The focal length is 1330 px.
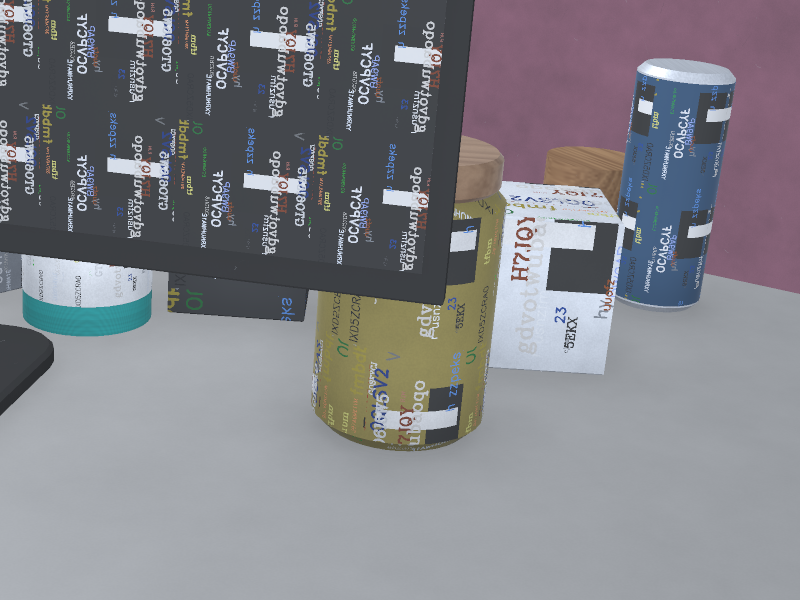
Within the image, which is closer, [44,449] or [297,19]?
[297,19]

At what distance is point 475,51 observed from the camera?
4.046 ft

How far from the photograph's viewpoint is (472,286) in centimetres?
52.8

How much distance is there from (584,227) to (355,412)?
0.15 meters

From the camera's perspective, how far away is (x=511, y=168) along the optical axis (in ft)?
4.09

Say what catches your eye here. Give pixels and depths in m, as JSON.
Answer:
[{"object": "can", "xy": [671, 181], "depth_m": 0.713}]

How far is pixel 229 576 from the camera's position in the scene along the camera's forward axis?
44.8cm

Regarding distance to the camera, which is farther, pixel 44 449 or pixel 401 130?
pixel 44 449

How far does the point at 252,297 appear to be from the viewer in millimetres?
675

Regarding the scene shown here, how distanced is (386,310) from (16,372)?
16.7 cm

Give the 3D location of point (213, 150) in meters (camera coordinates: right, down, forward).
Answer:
(-0.068, -0.055, 0.485)

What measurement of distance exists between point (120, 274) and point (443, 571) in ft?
0.83

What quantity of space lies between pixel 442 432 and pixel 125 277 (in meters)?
0.19

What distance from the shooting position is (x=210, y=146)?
1.590ft

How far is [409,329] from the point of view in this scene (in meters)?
0.52

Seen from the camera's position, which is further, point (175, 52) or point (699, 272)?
point (699, 272)

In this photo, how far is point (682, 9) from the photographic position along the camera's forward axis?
113.6 cm

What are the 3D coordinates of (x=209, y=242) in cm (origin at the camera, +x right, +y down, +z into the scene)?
(-7.1, -2.2, 49.7)
